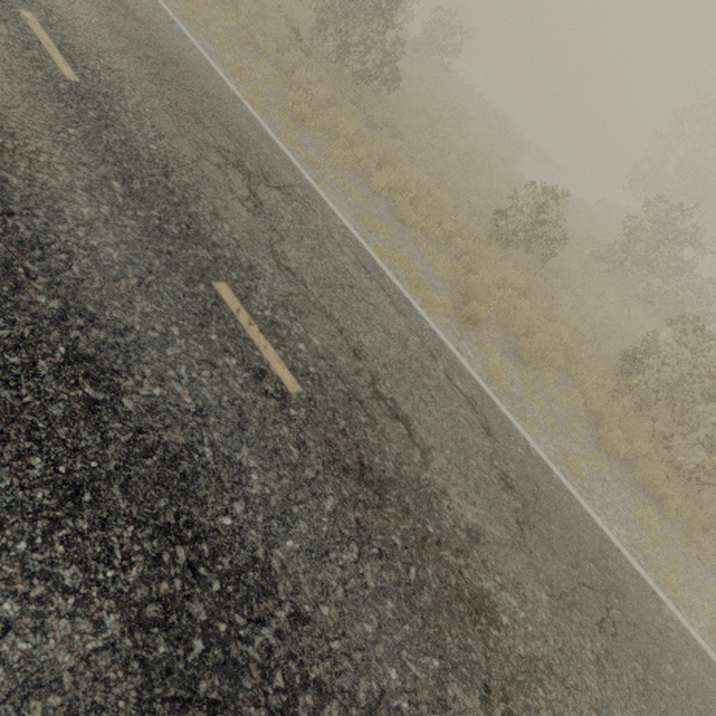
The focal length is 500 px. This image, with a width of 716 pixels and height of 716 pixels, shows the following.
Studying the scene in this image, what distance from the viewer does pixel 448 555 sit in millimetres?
5098

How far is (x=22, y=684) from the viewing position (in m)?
3.01

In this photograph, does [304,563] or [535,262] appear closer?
[304,563]

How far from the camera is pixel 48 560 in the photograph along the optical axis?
138 inches

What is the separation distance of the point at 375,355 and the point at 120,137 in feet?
15.1

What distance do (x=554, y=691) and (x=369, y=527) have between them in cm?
247

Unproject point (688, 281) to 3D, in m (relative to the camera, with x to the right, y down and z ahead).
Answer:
(12.43, -2.85, 17.81)

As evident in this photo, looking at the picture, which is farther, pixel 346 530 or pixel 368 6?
pixel 368 6

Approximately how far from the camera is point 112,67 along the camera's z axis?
28.6 ft

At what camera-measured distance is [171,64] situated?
10.1 meters

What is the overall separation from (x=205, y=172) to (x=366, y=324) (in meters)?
3.36

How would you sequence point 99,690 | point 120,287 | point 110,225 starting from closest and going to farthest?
point 99,690 < point 120,287 < point 110,225

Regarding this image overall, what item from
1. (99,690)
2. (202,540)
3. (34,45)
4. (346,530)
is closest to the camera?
(99,690)

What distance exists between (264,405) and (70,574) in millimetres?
2302

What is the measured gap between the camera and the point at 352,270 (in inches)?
329

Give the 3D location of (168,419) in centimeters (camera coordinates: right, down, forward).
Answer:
(-171, 58, 467)

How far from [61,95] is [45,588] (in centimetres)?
672

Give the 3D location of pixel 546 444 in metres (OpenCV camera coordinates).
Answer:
(3.24, 1.48, 8.13)

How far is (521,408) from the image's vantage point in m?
8.57

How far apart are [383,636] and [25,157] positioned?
6.45 metres

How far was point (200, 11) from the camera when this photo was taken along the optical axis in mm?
13728

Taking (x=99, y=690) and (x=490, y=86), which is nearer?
(x=99, y=690)

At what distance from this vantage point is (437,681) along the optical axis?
13.4 feet
